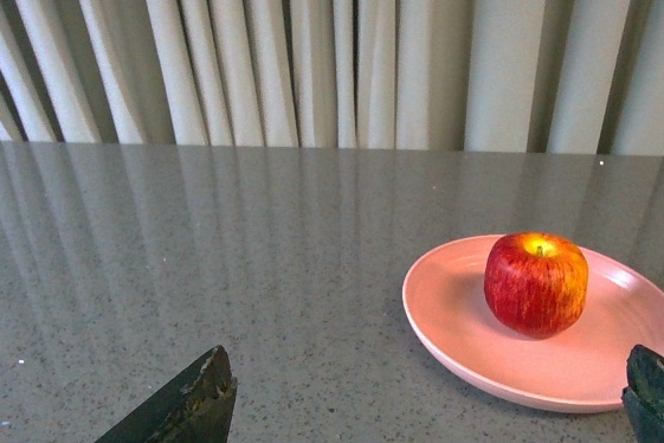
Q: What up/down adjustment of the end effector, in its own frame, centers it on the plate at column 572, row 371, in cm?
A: down by 15
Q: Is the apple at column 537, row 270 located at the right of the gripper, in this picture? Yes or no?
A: yes
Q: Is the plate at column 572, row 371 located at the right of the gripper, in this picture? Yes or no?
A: yes
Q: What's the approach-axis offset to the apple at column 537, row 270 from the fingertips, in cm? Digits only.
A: 18
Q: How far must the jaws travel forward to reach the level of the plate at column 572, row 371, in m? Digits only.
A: 0.15
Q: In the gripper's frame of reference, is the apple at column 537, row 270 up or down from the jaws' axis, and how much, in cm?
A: down by 9
